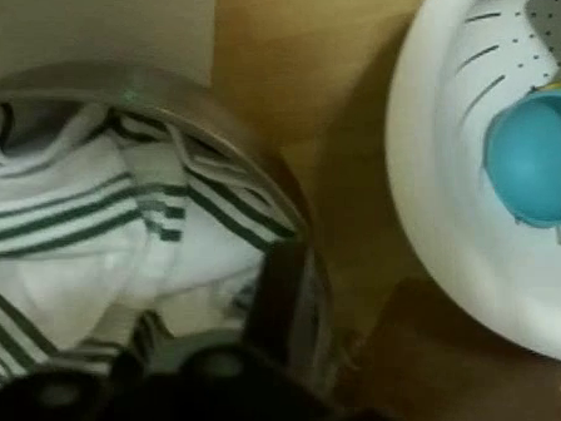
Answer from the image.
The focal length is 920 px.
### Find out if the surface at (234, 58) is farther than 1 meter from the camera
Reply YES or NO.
NO

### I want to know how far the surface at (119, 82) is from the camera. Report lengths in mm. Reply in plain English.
The surface at (119, 82) sits 494 millimeters from the camera.

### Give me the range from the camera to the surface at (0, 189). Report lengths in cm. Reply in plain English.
The distance between the lens and the surface at (0, 189) is 49.4 centimeters.

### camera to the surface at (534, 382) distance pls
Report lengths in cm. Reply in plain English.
The camera sees the surface at (534, 382) at a depth of 66.0 centimeters.

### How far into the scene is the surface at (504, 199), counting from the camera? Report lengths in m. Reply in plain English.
The z-distance from the camera to the surface at (504, 199) is 0.496 meters.

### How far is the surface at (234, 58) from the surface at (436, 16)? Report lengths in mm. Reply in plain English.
The straight-line distance between the surface at (234, 58) and the surface at (436, 16) is 202 millimeters.

